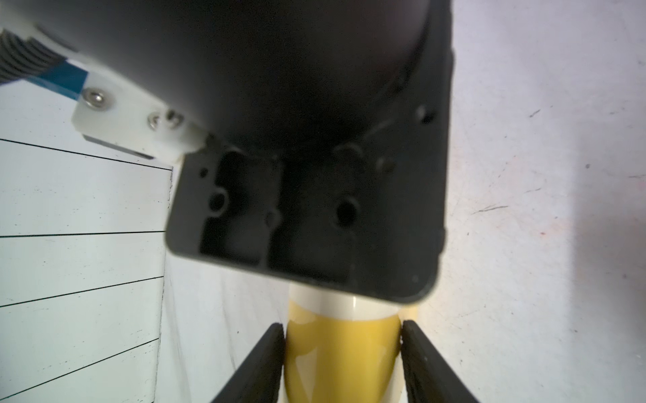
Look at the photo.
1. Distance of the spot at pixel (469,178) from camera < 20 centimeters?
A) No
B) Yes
B)
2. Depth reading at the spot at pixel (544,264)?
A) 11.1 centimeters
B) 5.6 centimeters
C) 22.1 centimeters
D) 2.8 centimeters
A)
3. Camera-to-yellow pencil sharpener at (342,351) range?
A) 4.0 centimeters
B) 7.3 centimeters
B)
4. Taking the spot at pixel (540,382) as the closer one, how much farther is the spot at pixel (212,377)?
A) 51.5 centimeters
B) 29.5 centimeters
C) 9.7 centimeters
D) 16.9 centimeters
C)
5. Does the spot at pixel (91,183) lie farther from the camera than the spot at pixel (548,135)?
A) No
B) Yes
B)
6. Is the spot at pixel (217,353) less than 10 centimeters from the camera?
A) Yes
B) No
B)
